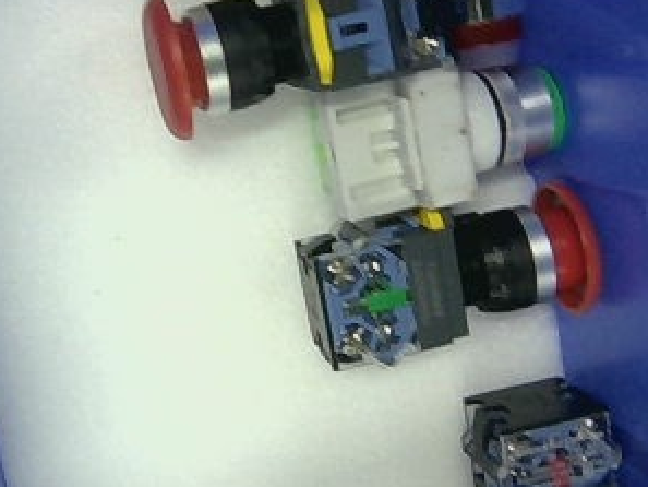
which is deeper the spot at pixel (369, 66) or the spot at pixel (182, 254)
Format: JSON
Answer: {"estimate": "spot at pixel (182, 254)"}
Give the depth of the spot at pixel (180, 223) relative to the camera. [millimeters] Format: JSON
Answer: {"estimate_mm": 299}
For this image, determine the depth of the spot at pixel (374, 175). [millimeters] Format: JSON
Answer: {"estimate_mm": 275}
